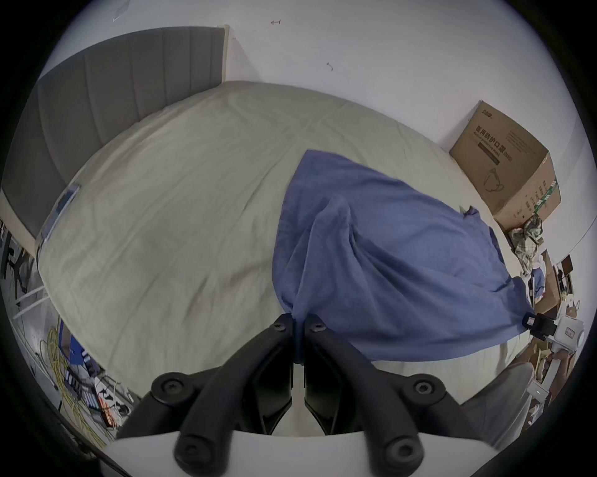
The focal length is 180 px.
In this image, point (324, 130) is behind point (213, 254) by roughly 8.5 inches.
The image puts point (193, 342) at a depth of 4.7 inches.
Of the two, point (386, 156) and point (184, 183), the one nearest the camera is point (184, 183).
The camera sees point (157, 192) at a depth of 7.7 inches.
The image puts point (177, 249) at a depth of 6.4 inches.
